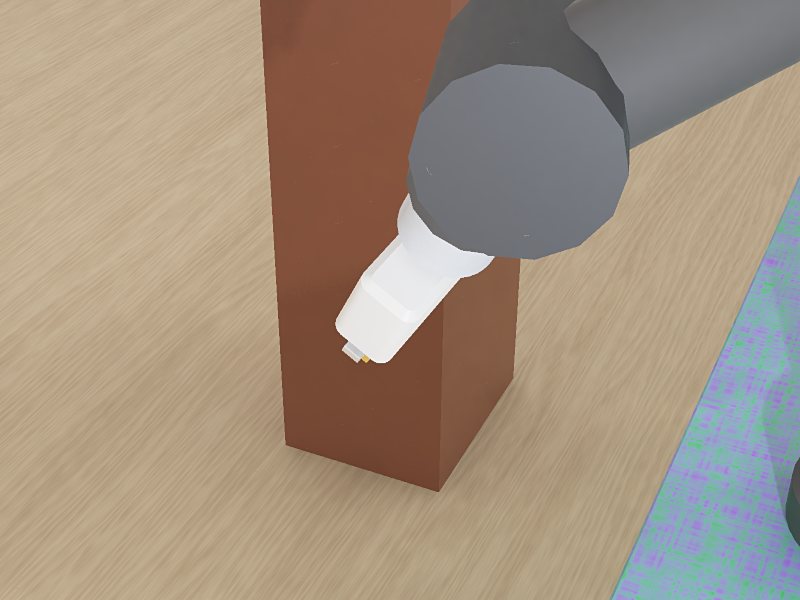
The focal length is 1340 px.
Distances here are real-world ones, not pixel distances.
**Kindly provide the distance between the spot at pixel (x=116, y=218) and the spot at pixel (x=793, y=33).**
Roughly 2.17 metres in a straight line.

**i need the depth for the spot at pixel (x=716, y=120)**
Roughly 3.01 metres.

**For this photo, is the spot at pixel (x=116, y=218) or the spot at pixel (x=278, y=404) closer to the camera?**
Pretty sure it's the spot at pixel (x=278, y=404).

**So is the spot at pixel (x=235, y=4) further from the camera than 8.9 metres, would you say? Answer yes or no.**
No.

**What's the depth to the spot at pixel (x=379, y=62)?**
Somewhere near 1.63 metres.

**camera to the spot at pixel (x=793, y=33) distance pls**
It's 0.59 metres away.

**How far back from the lens is the spot at pixel (x=16, y=129)?**
Close to 2.97 metres.

**Not the pixel distance, the real one: how far is the spot at pixel (x=16, y=129) from the spot at pixel (x=716, y=120)?**
Around 1.57 metres.

